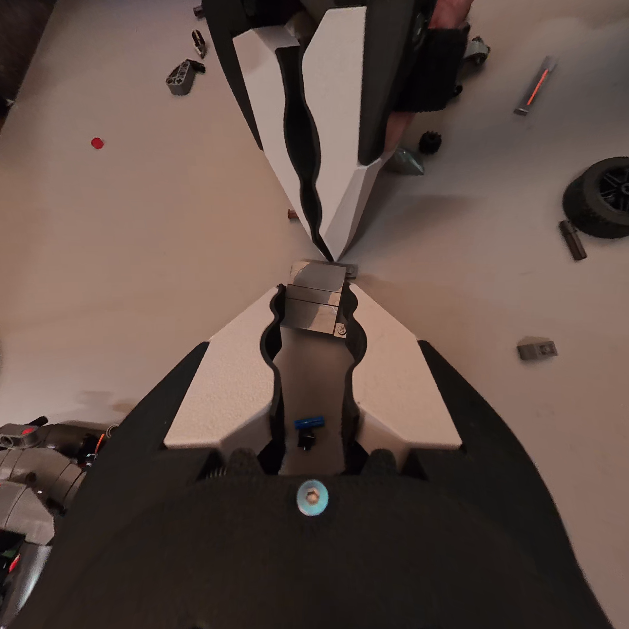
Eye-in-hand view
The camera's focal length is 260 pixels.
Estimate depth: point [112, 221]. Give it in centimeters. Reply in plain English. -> Seen from the camera, point [112, 221] lies at a depth of 19.1 centimeters.
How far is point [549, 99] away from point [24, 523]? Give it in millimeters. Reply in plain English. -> In the real scene, point [549, 99] and point [24, 523] are separated by 350 millimeters, point to point.
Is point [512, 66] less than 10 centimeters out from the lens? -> no
